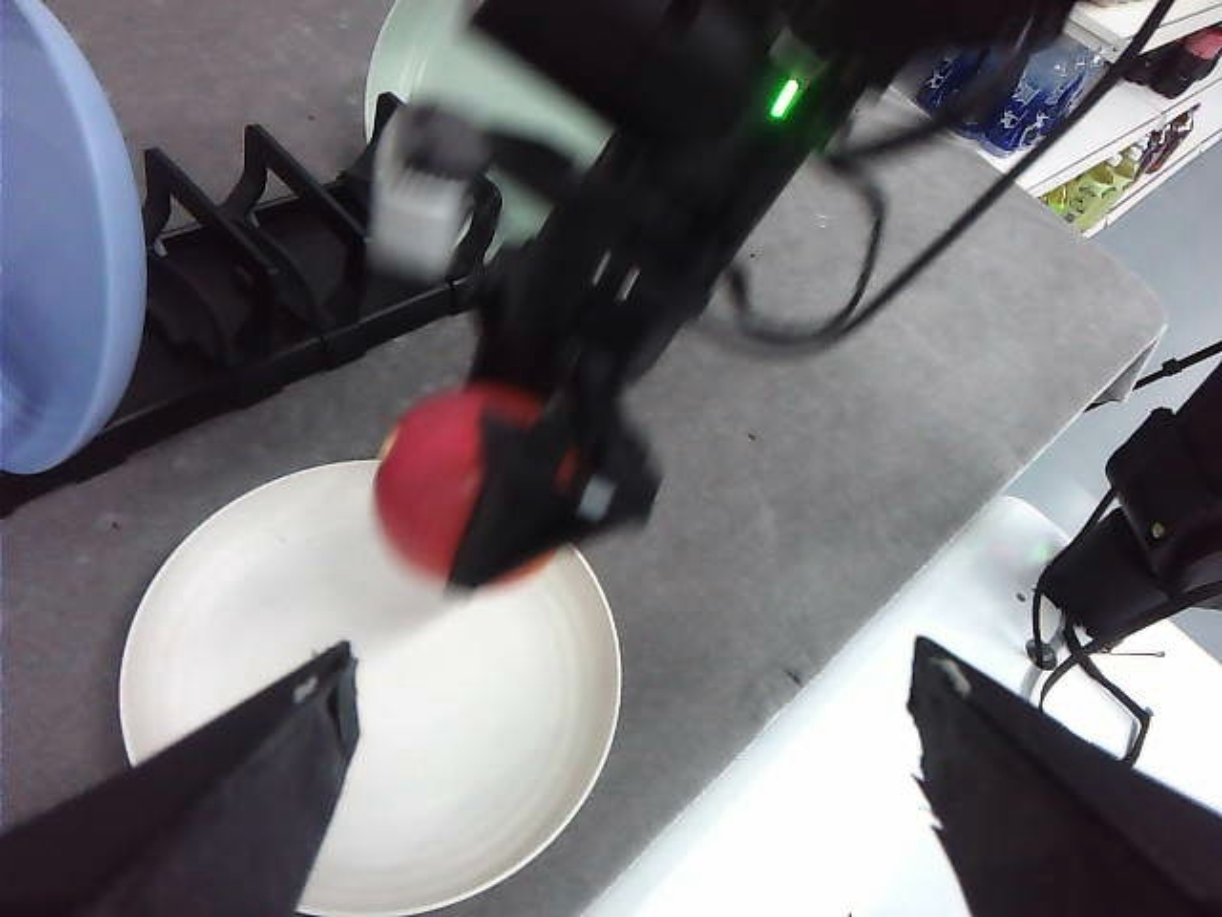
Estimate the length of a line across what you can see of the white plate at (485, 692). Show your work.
Physical span: about 20.3 cm
Edge pixels: (203, 525), (556, 832)
Span in pixels = sqrt((556 - 203)^2 + (832 - 525)^2) = 468 px
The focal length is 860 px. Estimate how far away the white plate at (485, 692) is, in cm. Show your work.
Depth = focal length * physical span / span in pixels = 860 * 20.3 / 468 = 37.3 cm
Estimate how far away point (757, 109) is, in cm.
26.5
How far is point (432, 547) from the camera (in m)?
0.297
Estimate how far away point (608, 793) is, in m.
0.390
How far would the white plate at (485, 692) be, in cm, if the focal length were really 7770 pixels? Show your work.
Depth = focal length * physical span / span in pixels = 7770 * 20.3 / 468 = 337.0 cm
